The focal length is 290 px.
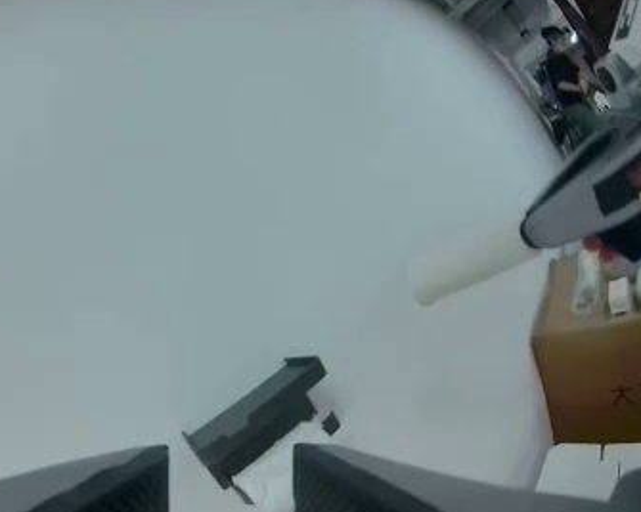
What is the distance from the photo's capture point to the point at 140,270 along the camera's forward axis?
0.31 metres

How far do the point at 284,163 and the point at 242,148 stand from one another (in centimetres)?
7.8

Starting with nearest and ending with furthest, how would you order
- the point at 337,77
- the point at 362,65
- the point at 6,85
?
the point at 6,85 → the point at 337,77 → the point at 362,65

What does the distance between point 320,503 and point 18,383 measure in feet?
1.14

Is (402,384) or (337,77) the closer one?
(402,384)

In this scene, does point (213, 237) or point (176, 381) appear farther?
point (213, 237)

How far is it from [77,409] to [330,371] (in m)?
0.34

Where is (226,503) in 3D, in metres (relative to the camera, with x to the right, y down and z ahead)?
(-0.097, 0.307, 0.264)

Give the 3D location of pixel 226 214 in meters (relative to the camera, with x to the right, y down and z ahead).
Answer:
(-0.133, -0.063, 0.406)

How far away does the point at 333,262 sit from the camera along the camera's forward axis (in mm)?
485

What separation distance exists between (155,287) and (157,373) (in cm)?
10.8

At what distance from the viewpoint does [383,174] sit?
2.160 feet

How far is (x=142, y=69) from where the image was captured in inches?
16.87

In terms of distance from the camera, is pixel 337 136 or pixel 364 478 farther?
pixel 337 136

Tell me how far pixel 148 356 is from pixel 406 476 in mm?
314

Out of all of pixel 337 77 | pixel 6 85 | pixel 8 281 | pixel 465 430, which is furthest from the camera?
pixel 337 77

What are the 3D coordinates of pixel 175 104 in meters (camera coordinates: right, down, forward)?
(-0.229, -0.272, 0.434)

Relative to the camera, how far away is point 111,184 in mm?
326

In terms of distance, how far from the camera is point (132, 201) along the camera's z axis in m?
0.33

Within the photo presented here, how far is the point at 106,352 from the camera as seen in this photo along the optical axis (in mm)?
252

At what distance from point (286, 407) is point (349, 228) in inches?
13.56

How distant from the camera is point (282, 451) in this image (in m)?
0.27

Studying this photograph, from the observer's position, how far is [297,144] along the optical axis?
545 millimetres
